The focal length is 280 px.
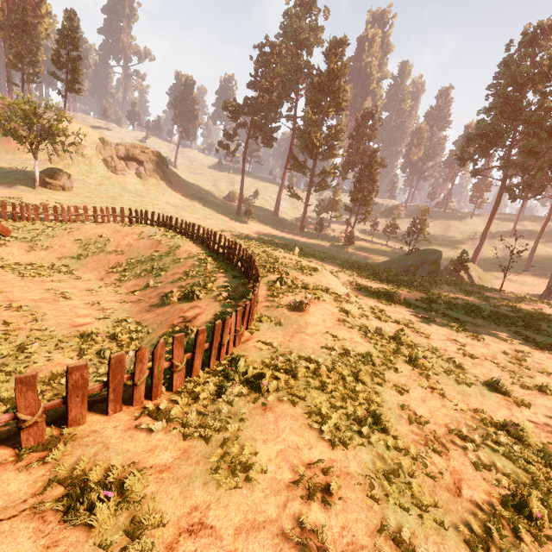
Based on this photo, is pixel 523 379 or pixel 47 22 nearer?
pixel 523 379

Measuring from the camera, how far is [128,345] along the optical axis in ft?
32.8

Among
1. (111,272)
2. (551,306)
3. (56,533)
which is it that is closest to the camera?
(56,533)

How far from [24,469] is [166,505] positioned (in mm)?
2147

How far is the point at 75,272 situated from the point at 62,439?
15.4 meters

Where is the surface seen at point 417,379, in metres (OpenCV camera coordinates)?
(4.53, 3.31, 8.87)

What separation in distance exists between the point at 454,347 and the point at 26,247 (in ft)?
81.9

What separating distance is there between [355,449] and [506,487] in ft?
9.61

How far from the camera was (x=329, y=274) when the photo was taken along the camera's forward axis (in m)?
17.1

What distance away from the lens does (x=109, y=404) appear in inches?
200

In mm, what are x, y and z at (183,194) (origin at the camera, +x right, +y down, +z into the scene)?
(-18382, -16159, 54719)

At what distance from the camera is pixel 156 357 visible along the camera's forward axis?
221 inches

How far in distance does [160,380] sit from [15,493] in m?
2.50

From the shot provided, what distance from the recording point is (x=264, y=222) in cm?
5459

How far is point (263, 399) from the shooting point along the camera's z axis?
20.6 ft

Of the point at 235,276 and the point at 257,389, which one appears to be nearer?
the point at 257,389

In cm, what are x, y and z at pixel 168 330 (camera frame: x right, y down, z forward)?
(-406, 207, 1044)

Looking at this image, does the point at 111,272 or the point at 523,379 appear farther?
the point at 111,272

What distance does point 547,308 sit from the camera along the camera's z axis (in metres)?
23.6

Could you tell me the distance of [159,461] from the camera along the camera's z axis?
4.38 metres

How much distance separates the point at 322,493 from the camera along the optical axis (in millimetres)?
4422

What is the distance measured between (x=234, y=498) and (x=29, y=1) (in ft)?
310

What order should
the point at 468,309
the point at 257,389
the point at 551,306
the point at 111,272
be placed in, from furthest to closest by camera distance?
the point at 551,306, the point at 468,309, the point at 111,272, the point at 257,389
